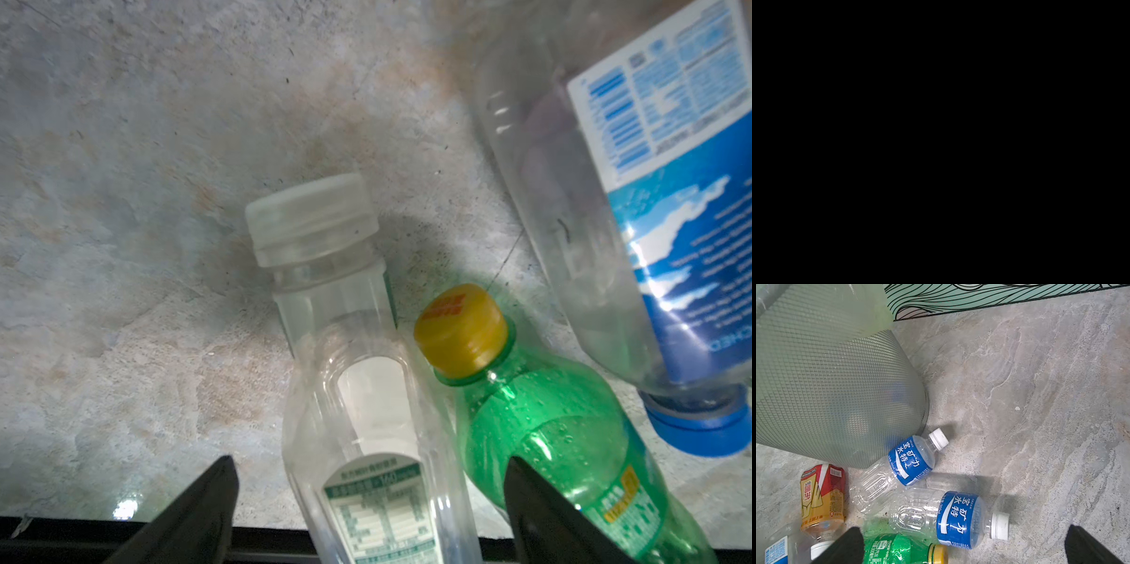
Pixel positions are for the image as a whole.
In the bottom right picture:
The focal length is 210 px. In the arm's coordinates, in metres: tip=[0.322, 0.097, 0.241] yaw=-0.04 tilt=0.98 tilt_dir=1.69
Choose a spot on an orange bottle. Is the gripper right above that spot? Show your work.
Orange bottle: at (822, 496)
Going straight down, the gripper lands at: (998, 538)
Offset right in the picture ≈ -0.275 m
Offset up in the picture ≈ 0.058 m
Picture right, in the arm's axes = (cos(yaw), sin(yaw)) = (cos(-0.04), sin(-0.04)) = (0.999, -0.040)
Picture up, in the arm's axes = (-sin(yaw), cos(yaw)) = (0.040, 0.999)
Move = offset right × picture right + offset up × picture up = -0.275 × (0.999, -0.040) + 0.058 × (0.040, 0.999) = (-0.272, 0.069) m
Target = tip + move = (0.322, 0.097) + (-0.272, 0.069) = (0.050, 0.166) m
Length of the move = √((-0.272)² + 0.069²) = 0.281 m
Lined up (within 0.02 m)? 0.281 ≥ 0.02, so no
